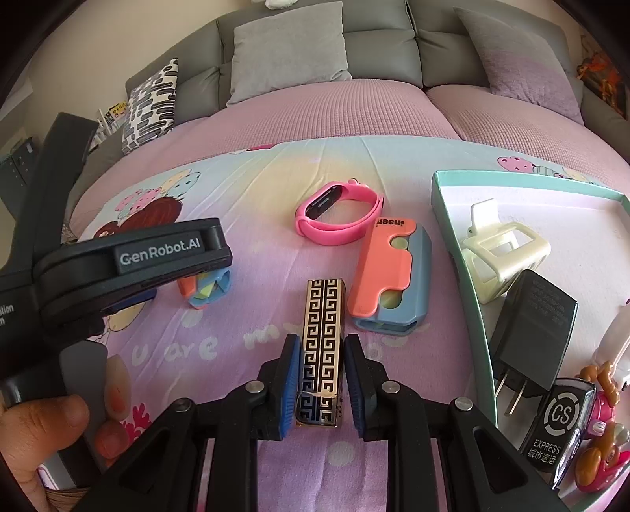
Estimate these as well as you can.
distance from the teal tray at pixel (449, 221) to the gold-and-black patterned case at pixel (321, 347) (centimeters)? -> 9.7
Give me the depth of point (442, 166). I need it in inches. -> 7.7
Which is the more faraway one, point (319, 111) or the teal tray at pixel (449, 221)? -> point (319, 111)
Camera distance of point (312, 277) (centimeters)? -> 15.5
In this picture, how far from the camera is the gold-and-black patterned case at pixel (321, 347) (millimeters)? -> 113
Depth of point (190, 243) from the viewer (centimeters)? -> 8.7
